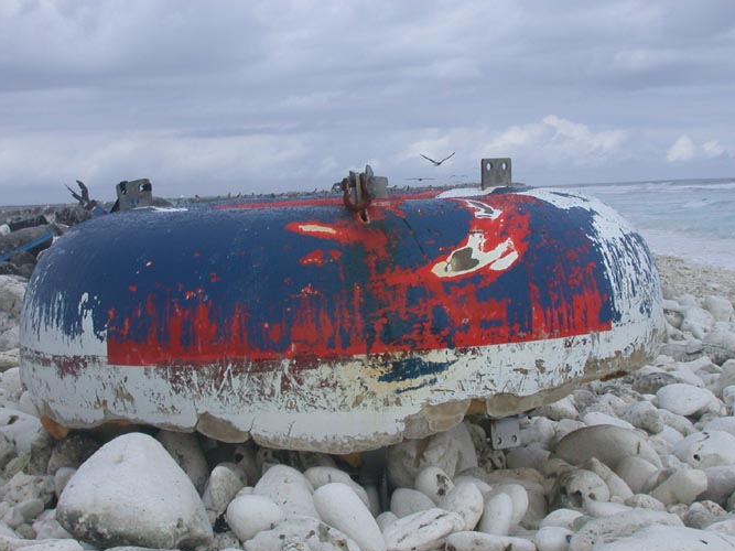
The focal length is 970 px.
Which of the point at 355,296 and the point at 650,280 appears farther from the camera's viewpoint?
the point at 650,280

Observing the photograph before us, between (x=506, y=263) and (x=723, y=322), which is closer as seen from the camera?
(x=506, y=263)

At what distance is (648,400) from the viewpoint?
6.56 meters

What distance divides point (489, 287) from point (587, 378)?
2.19ft

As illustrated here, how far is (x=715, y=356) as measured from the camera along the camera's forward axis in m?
8.52

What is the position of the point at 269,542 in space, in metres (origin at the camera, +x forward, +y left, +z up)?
(3.67, 0.37, -1.01)

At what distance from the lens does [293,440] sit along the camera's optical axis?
408 centimetres

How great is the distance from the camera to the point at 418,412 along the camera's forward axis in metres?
4.06

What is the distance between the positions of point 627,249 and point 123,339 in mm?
2408

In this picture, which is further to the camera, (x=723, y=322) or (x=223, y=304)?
(x=723, y=322)

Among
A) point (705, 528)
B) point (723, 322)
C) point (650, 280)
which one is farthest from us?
point (723, 322)

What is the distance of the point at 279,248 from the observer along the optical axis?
4.17 meters

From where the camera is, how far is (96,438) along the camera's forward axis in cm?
477

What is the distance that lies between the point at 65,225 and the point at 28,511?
44.8 feet

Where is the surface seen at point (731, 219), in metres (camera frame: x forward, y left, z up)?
(32.77, -12.15, 1.86)

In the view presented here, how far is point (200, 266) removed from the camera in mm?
4184

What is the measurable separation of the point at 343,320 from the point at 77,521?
1.28m

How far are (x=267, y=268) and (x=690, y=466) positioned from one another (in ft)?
8.30

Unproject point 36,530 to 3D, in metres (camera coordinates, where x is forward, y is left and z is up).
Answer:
(3.82, 1.30, -1.00)

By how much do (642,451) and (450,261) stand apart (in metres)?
1.66

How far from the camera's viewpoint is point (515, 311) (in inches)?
162

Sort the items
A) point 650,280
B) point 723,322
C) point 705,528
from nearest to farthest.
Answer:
point 705,528 < point 650,280 < point 723,322

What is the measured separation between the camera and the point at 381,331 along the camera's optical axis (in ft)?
13.1
